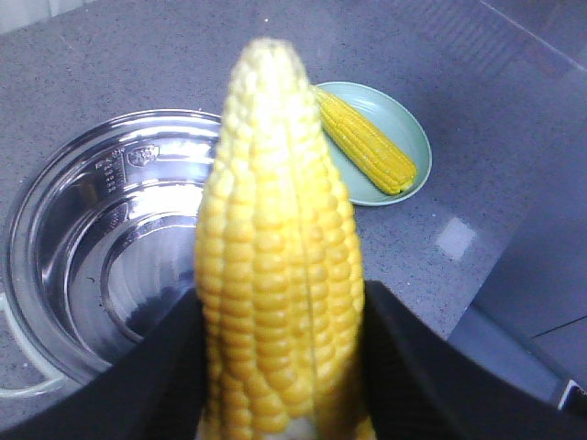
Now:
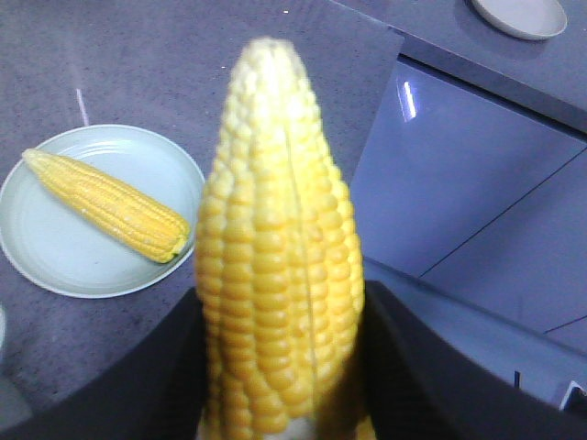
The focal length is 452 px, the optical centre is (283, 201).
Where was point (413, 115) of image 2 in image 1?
out of view
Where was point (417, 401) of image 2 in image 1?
on the gripper
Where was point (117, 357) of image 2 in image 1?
hidden
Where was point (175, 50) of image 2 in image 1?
[410, 47]
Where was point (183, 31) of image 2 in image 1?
[418, 34]
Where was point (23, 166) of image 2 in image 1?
hidden
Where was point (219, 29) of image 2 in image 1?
[447, 39]
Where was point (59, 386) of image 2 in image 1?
hidden
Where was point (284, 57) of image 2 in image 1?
moved
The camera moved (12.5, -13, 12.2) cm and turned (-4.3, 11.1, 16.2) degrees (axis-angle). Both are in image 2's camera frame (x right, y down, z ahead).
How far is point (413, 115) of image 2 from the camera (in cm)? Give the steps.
Same point in image 1: out of view, so can't triangulate
Estimated depth ~ 83.8 cm
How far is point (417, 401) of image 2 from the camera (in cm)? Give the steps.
Same point in image 1: it moves with the camera, so can't triangulate
Estimated depth ~ 7.2 cm
